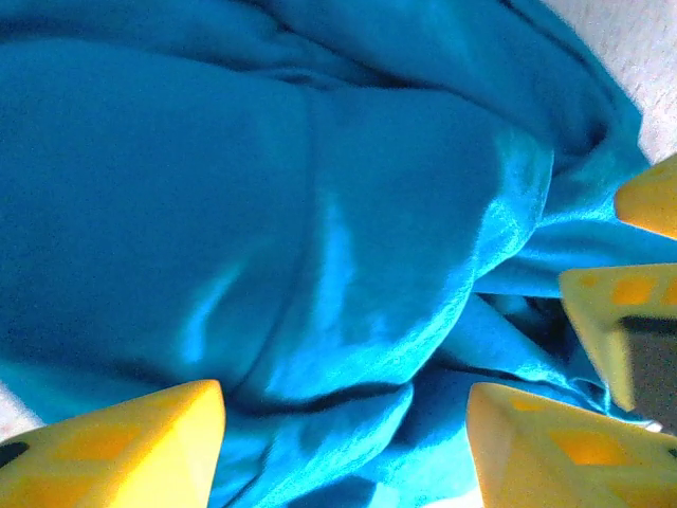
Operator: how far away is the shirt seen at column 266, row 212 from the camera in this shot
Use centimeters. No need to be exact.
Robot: 12 cm
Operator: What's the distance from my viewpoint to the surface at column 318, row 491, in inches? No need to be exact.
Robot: 6 in
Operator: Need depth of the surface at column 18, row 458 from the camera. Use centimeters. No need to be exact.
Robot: 6 cm
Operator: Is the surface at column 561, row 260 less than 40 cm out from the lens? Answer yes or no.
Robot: Yes
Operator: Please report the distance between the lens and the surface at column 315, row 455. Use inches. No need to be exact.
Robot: 5 in
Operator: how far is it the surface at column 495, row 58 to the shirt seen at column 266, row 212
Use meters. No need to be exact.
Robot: 0.13 m
